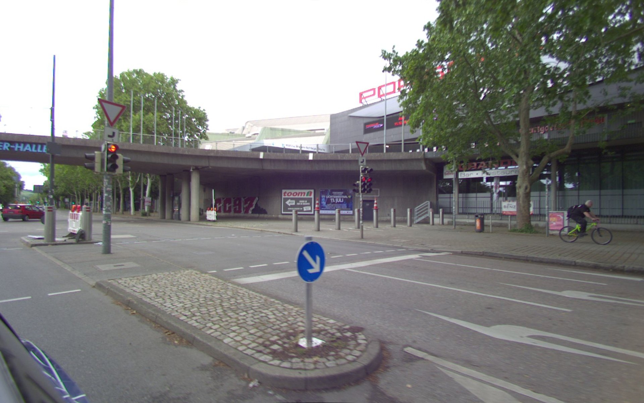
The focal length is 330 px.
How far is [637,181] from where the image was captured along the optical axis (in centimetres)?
2281

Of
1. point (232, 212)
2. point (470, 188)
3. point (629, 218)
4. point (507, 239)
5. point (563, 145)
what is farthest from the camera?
point (232, 212)

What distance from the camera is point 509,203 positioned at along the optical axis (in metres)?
24.5

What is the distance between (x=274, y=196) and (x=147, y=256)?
2817 cm

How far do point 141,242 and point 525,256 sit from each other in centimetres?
1437

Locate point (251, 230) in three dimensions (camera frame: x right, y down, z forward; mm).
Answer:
(-4473, 2019, 22746)

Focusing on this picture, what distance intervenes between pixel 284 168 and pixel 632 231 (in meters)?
25.5

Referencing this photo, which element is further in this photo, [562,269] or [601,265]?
[601,265]

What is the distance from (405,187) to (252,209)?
18.6 metres

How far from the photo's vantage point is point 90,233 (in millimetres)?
13015

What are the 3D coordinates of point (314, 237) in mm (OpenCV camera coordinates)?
(-128, 1942, 18082)

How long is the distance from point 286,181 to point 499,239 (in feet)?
81.9

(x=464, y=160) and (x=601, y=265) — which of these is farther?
(x=464, y=160)

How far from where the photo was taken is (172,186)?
38771mm

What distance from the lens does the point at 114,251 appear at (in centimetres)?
1047

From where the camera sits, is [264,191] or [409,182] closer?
[409,182]

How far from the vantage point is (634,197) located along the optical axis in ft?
74.6

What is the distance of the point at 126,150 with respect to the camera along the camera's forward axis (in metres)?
29.1

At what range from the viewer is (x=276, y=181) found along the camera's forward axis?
123ft

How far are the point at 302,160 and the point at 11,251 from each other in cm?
2339

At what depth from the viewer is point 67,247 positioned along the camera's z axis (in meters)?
11.5

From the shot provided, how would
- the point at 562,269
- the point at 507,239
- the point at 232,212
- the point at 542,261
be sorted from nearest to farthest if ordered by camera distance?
the point at 562,269 → the point at 542,261 → the point at 507,239 → the point at 232,212

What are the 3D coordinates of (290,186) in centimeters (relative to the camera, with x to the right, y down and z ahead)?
(-294, -148, 3688)
